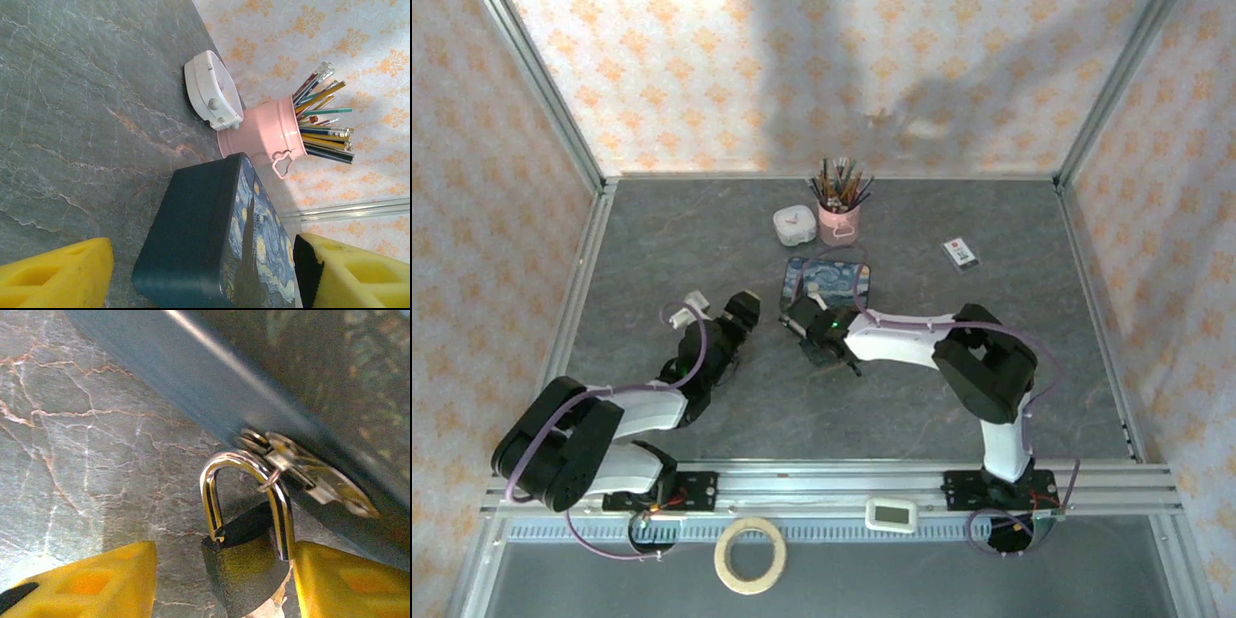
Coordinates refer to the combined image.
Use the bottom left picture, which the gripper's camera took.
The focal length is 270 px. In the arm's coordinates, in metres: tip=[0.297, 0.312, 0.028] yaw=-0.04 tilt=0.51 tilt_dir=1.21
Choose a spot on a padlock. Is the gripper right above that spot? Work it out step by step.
Padlock: at (243, 569)
Where the gripper would land: (226, 554)
Gap right in the picture: about 0.003 m
Gap up in the picture: about 0.000 m
Picture right, in the arm's axes = (cos(yaw), sin(yaw)) = (cos(-0.04), sin(-0.04)) = (0.999, -0.040)
Picture up, in the arm's axes = (-sin(yaw), cos(yaw)) = (0.040, 0.999)
Move = gap right * picture right + gap up * picture up = 0.003 * (0.999, -0.040) + 0.000 * (0.040, 0.999) = (0.003, 0.000) m
Goal = tip + move = (0.297, 0.312) + (0.003, 0.000) = (0.300, 0.312) m
Length of the move = sqrt(0.003^2 + 0.000^2) = 0.003 m
Lined up (within 0.02 m)? 0.003 < 0.02, so yes
